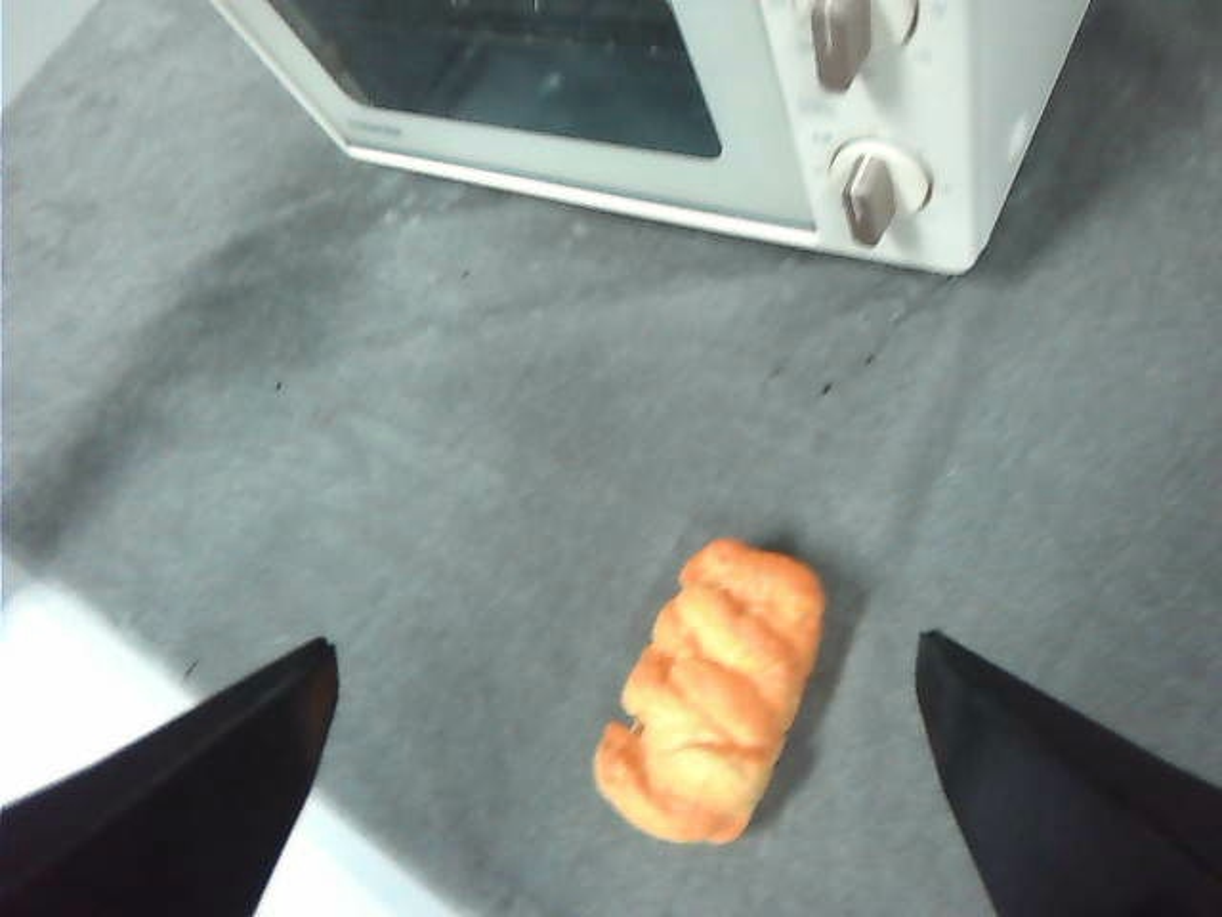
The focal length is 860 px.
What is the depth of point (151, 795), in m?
0.082
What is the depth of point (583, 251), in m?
0.449
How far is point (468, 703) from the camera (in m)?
0.365
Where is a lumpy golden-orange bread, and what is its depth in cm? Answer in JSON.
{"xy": [715, 686], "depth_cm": 29.7}
